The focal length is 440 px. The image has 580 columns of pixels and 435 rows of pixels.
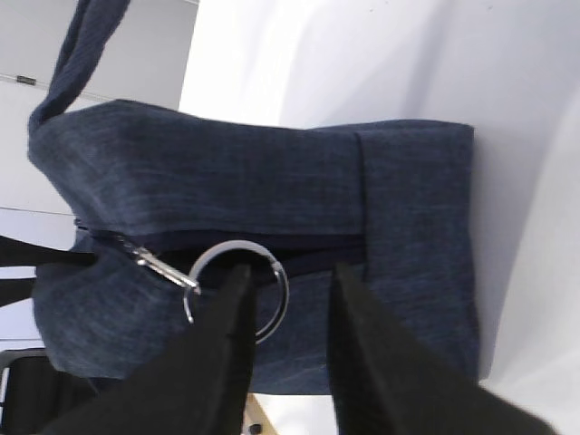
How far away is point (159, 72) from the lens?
2.262 meters

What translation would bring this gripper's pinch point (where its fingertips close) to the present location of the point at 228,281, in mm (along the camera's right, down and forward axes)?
(-14, -6, -16)

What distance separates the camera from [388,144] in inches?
6.56

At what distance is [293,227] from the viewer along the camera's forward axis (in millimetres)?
156

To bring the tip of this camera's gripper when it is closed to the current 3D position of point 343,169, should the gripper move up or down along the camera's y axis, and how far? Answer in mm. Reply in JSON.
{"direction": "up", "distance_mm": 37}

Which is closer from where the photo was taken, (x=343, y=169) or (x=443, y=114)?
(x=343, y=169)

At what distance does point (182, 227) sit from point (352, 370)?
0.074 metres

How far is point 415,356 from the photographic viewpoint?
0.076 metres

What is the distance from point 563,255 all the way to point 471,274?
0.038 meters

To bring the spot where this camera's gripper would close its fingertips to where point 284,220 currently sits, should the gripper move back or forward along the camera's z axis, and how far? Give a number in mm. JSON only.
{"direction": "forward", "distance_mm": 33}

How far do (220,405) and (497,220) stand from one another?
18.6 centimetres

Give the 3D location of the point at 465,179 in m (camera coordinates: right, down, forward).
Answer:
(0.075, -0.009, 0.194)

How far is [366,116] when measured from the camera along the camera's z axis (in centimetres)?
30.9

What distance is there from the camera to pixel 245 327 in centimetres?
9.8

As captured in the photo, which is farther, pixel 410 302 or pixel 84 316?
pixel 410 302

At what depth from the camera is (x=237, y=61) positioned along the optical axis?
0.530 meters

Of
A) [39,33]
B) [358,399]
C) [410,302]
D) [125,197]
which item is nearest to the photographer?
[358,399]

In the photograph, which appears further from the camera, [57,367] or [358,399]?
[57,367]

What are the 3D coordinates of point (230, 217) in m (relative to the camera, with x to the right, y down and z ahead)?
(-0.020, 0.005, 0.146)

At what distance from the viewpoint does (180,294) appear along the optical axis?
0.138 meters

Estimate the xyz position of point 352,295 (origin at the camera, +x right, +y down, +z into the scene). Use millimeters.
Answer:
(13, 21, 97)

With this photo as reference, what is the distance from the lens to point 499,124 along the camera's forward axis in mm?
219

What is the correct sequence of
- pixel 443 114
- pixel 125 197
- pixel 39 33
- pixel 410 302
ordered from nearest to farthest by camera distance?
pixel 125 197
pixel 410 302
pixel 443 114
pixel 39 33

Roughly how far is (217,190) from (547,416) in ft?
0.546

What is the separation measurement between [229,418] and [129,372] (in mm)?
78

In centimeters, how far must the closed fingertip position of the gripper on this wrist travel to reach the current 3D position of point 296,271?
3.3

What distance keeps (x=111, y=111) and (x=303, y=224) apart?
72 millimetres
